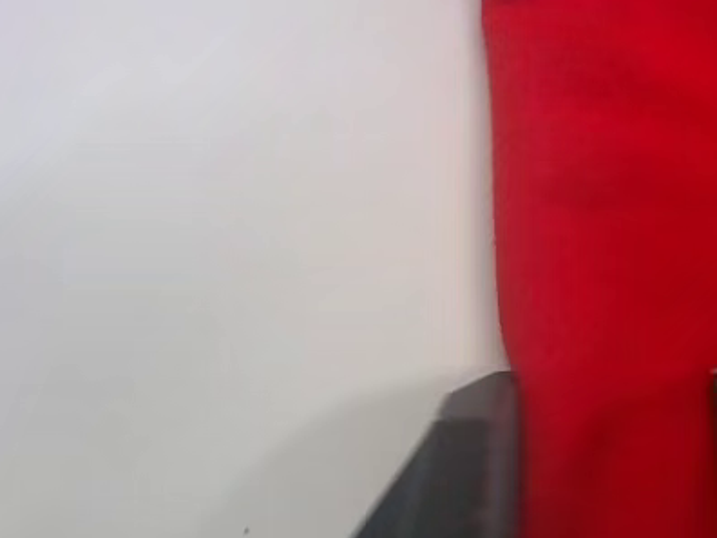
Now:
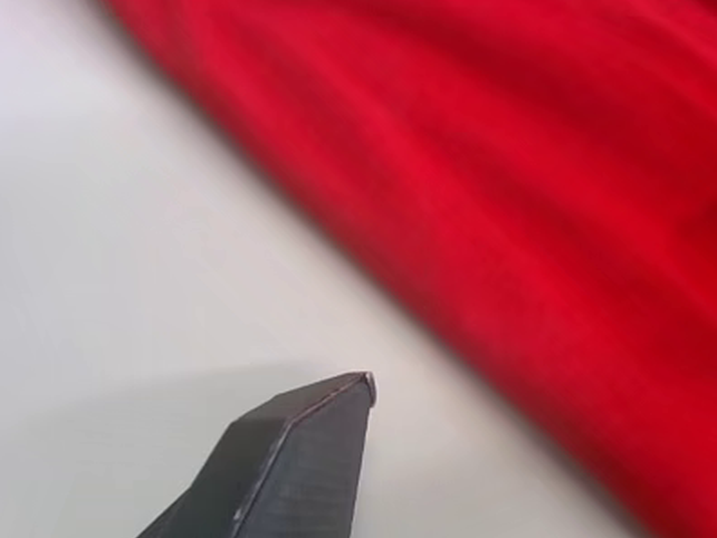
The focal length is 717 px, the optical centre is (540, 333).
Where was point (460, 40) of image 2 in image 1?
out of view
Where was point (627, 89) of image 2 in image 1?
out of view
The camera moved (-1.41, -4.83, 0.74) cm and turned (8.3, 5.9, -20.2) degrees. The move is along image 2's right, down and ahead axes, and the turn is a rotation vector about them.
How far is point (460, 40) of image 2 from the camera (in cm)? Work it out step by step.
Same point in image 1: out of view, so can't triangulate
Depth by eye ≈ 14.5 cm
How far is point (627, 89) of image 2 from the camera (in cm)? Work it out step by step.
Same point in image 1: out of view, so can't triangulate
Depth by eye ≈ 14.7 cm
